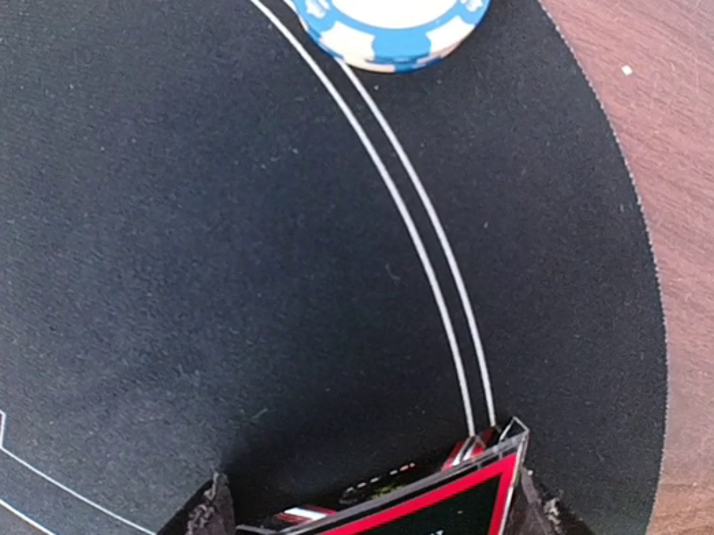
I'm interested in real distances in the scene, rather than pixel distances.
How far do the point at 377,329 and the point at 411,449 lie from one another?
28 millimetres

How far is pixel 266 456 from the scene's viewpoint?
94 millimetres

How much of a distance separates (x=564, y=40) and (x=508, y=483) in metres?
0.098

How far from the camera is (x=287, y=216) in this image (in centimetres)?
9.1

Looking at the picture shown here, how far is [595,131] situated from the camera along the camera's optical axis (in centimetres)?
9.0

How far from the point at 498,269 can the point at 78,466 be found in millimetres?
111

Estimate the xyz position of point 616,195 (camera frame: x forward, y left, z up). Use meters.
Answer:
(0.091, -0.057, 0.016)

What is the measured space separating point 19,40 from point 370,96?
0.307ft

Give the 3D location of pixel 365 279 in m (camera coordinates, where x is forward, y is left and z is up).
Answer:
(0.092, -0.002, -0.002)

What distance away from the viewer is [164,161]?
9.0cm

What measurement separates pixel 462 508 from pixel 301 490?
0.035 meters

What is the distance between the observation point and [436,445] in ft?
0.310

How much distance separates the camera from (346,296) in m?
0.092

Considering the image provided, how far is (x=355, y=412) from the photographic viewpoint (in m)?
0.094

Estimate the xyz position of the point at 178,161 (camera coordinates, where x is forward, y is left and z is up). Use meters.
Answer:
(0.090, 0.037, 0.022)

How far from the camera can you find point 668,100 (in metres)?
0.092

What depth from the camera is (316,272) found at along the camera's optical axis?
0.092 m

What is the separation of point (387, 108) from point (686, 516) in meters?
0.140
